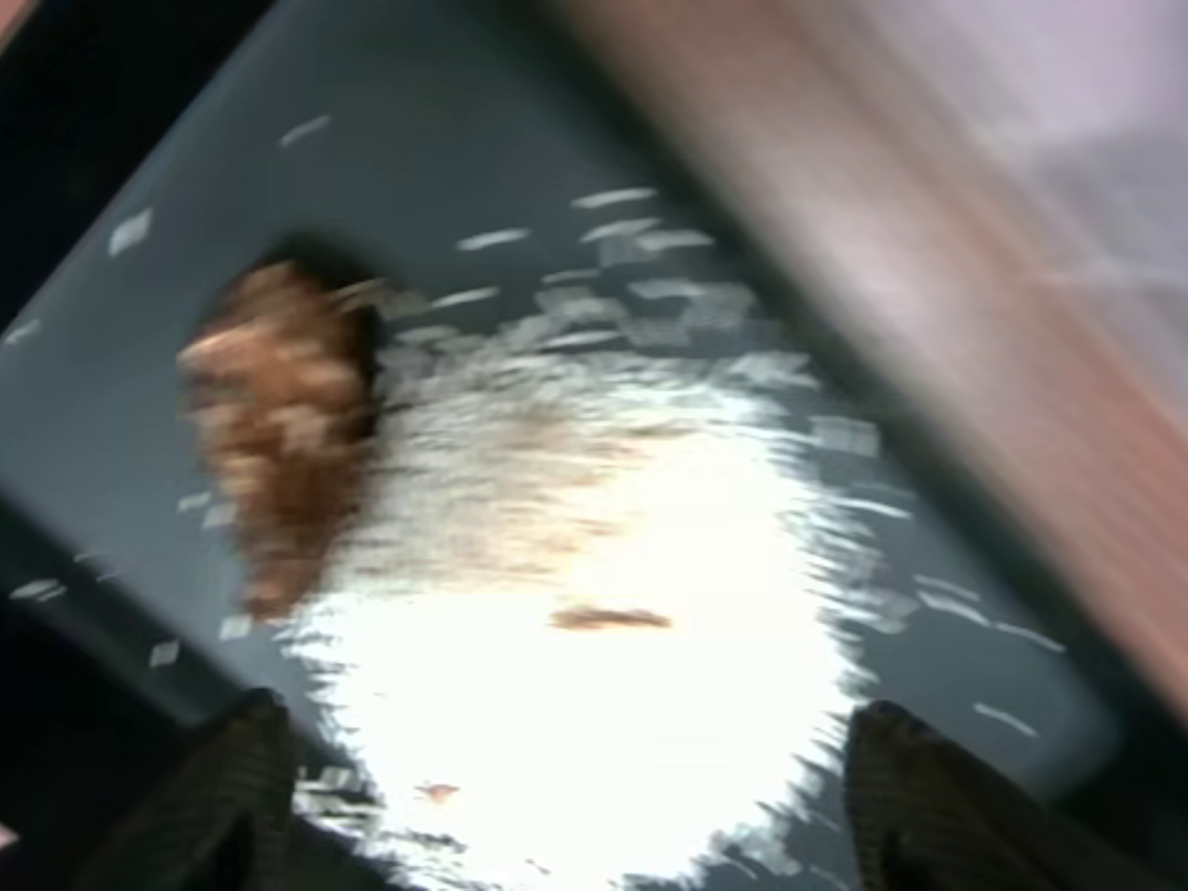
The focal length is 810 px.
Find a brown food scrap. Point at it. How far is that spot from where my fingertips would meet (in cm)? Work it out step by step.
Where the fingertips would meet: pixel (566, 732), depth ≈ 9.5 cm
Brown food scrap: pixel (278, 350), depth ≈ 15.3 cm
Forward = object depth − fingertip depth = 15.3 − 9.5 = 5.8 cm
Right of the fingertips ≈ -5.6 cm
Down from the fingertips ≈ -5.2 cm
Straight-line distance = √(forward² + right² + down²) = √(5.8² + (-5.6)² + (-5.2)²) = 9.6 cm
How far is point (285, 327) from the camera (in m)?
0.154
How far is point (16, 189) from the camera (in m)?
0.140
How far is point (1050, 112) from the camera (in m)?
0.154
